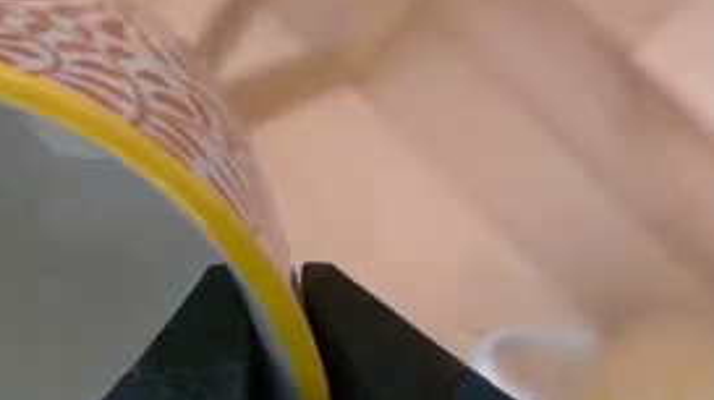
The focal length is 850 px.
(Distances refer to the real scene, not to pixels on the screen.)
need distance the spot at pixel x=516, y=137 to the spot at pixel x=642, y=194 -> 5 cm
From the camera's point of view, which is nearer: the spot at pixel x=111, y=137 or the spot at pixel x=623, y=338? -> The spot at pixel x=111, y=137
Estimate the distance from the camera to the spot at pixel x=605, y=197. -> 36 cm
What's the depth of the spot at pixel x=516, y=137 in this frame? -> 37 cm
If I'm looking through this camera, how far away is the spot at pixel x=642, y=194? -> 36 cm
